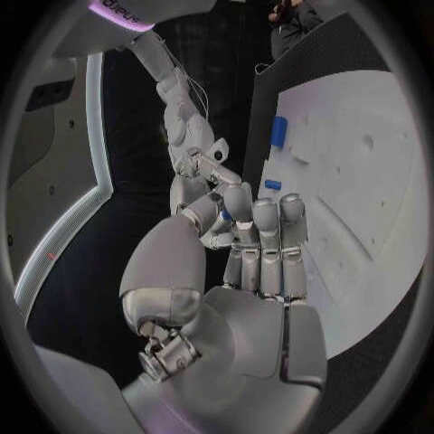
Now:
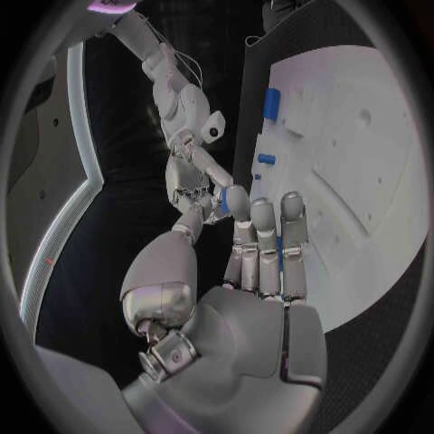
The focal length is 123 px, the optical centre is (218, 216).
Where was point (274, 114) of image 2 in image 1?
[281, 141]
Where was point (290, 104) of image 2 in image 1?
[297, 132]
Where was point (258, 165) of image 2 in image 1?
[264, 191]
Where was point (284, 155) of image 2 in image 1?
[290, 182]
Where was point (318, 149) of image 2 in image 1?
[323, 176]
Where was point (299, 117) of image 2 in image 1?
[305, 145]
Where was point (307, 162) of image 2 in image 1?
[312, 189]
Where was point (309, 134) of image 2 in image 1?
[315, 161]
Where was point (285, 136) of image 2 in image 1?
[291, 164]
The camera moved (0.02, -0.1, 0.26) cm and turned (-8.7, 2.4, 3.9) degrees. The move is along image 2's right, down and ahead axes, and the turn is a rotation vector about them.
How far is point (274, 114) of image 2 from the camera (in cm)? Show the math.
Same point in image 1: (281, 141)
Lens distortion: too large to triangulate
Estimated depth ≈ 22.7 cm
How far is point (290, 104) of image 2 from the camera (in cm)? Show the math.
Same point in image 1: (297, 132)
Lens distortion: too large to triangulate
Estimated depth ≈ 16.8 cm
